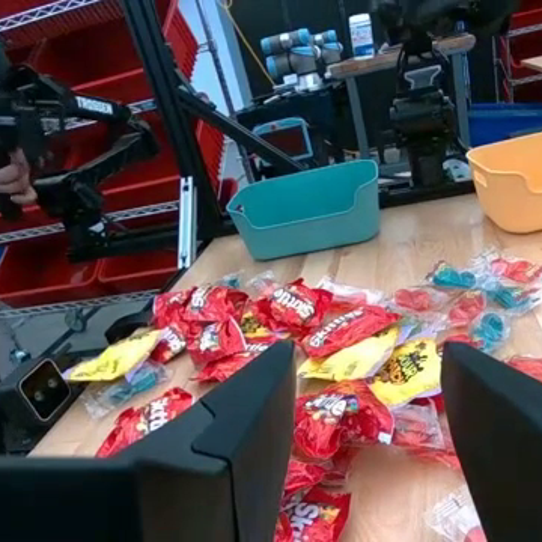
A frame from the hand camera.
Suppose the candy @ 342,416 leans over sideways onto the red packet @ 140,420. Which side of the candy @ 342,416 should be propped, left or right, camera's view?
left
If the yellow packet @ 124,354 were picked up and set down right beside the candy @ 342,416, would it have moved mostly away from the camera or toward the camera?
toward the camera
In a depth map from this camera where larger values mean farther, would the candy @ 342,416 have a smaller value than the yellow packet @ 124,354?
yes
If this photo were printed on thin paper and viewed from the front, which side would the yellow packet @ 124,354 be on, right or left?
left
If the image were mirrored left-to-right, which side would the candy @ 342,416 be on relative to the yellow packet @ 124,354, left or right?
left
